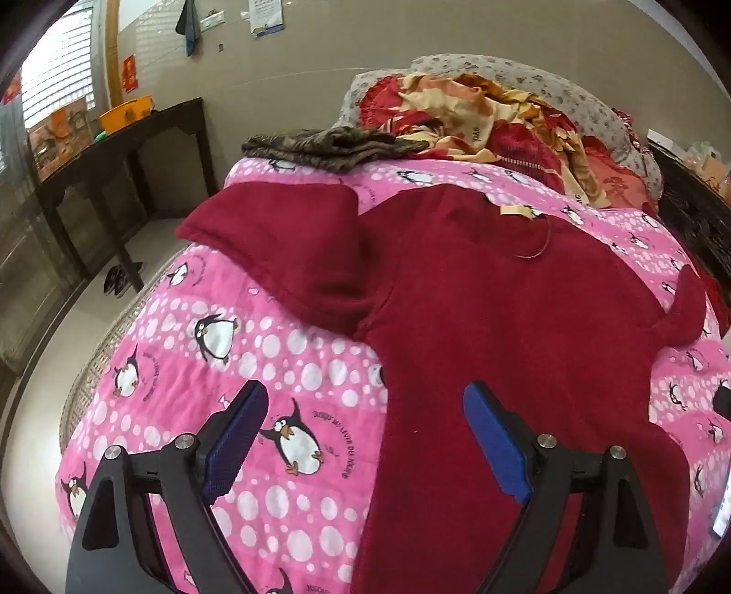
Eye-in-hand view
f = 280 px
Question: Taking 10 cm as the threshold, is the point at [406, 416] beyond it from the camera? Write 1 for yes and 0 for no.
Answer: 1

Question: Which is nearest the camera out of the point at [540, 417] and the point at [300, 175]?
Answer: The point at [540, 417]

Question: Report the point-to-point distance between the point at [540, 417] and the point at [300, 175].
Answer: Roughly 39.3 cm

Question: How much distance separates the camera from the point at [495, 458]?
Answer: Roughly 7.7 cm

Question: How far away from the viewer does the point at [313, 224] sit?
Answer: Roughly 26.0 cm

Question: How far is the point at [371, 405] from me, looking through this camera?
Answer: Roughly 21.2 cm

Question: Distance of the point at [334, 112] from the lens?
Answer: Roughly 109.8 cm

